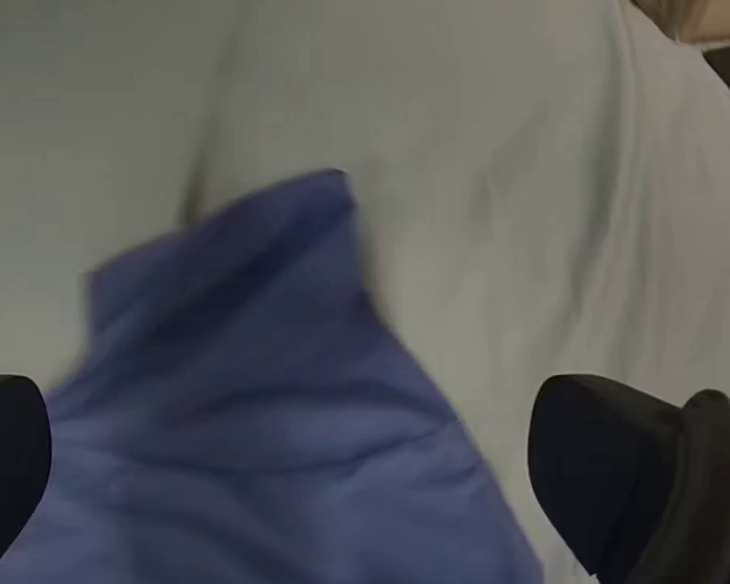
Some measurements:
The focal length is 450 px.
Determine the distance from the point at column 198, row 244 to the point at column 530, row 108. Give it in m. Going straight from the point at column 198, row 244 to the point at column 530, row 108 covers 0.216 meters.
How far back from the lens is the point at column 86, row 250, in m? The estimated depth of the point at column 86, row 250 from the camera is 0.229 meters.
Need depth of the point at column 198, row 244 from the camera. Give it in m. The camera sees the point at column 198, row 244 at a depth of 0.215 meters.
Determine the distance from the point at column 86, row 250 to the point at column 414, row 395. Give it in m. The point at column 414, row 395 lies at a distance from the point at column 86, row 250 of about 0.199 meters.
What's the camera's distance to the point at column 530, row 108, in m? The scene depth at the point at column 530, row 108 is 0.256 meters.
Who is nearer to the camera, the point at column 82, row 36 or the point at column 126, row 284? Between the point at column 82, row 36 and the point at column 126, row 284, the lens is nearest to the point at column 126, row 284.
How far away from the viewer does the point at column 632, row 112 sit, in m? In camera coordinates, the point at column 632, row 112 has a depth of 0.256 meters.
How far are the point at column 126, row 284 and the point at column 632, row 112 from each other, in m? Measured in 3D, the distance from the point at column 126, row 284 to the point at column 632, row 112 is 0.331 meters.
